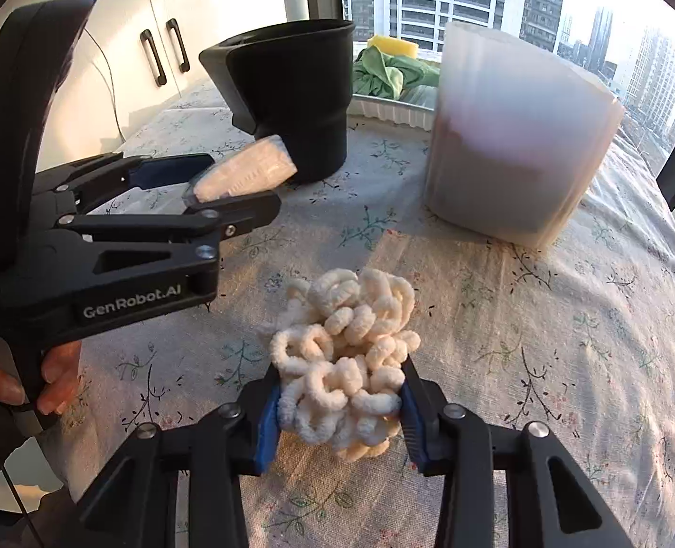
How far into the scene is the point at (383, 266), counting from the camera?
=> 0.17 meters.
From where the camera sits, does the point at (185, 446) lie nearer than the point at (515, 348)? Yes or no?
=> Yes.
Compared with the point at (304, 88), is the point at (327, 276) farther from the camera? Yes or no?
=> No.
How much distance separates the camera from the point at (137, 282)?
=> 0.07 meters.
Tell me the distance from the viewpoint to the point at (117, 322).
=> 0.07 meters.
Measure the point at (515, 348) to the point at (383, 266), straight line.
=> 0.09 meters.
The point at (304, 88) and the point at (185, 446): distance?
=> 0.17 meters.
